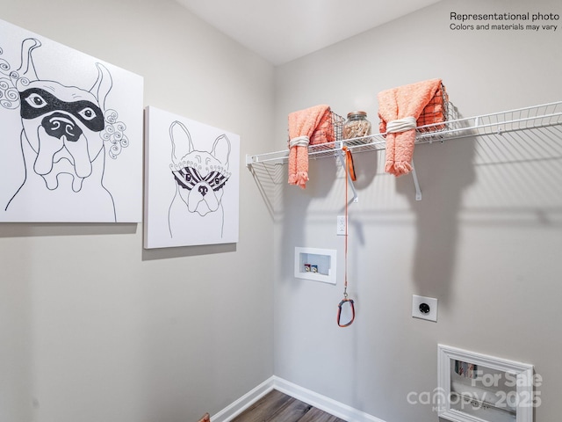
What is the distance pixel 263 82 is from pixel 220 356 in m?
1.88

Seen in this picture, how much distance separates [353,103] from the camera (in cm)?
178

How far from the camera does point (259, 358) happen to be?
201cm

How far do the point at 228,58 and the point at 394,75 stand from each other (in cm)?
102

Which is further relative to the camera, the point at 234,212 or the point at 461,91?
the point at 234,212

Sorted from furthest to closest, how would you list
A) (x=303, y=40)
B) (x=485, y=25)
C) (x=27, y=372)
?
(x=303, y=40)
(x=485, y=25)
(x=27, y=372)

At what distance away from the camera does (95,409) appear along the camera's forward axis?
1209 millimetres

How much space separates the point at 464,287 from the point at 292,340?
1.16 meters

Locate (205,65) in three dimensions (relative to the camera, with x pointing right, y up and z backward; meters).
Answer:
(-0.44, 0.86, -1.68)

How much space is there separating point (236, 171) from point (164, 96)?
587 mm

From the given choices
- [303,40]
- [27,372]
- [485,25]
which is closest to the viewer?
[27,372]

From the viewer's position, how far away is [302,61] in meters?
2.04

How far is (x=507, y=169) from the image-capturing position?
4.33ft

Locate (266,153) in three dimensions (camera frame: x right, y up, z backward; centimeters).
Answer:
(-10, 41, -205)

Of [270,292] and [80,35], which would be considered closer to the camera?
[80,35]

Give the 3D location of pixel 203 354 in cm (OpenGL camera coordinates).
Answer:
(-45, -82, -164)

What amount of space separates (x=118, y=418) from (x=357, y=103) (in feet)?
6.72

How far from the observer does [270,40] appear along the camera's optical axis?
6.17 feet

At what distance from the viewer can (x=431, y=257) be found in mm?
1500

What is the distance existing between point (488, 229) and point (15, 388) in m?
2.03

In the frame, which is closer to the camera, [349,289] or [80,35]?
[80,35]

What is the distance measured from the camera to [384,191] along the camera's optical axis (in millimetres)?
1654

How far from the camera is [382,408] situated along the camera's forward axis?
1.64 metres
